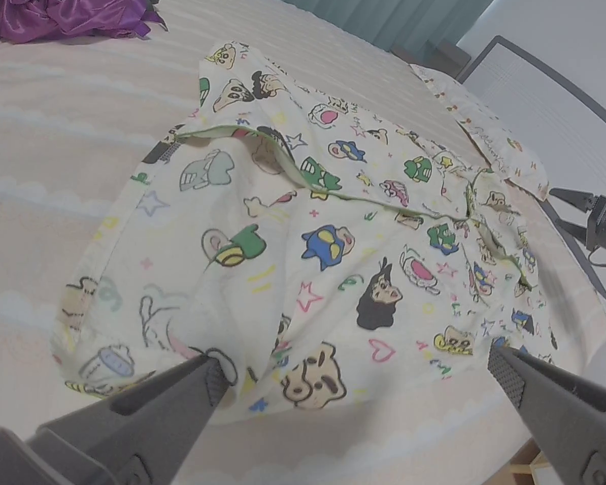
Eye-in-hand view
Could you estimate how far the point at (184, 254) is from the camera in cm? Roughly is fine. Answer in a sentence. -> The distance between the camera and the point at (184, 254) comes out to 17 centimeters.
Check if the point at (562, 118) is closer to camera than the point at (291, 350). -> No
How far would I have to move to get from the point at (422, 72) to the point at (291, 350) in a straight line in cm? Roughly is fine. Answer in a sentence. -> As the crow flies, the point at (422, 72) to the point at (291, 350) is 121 centimeters.
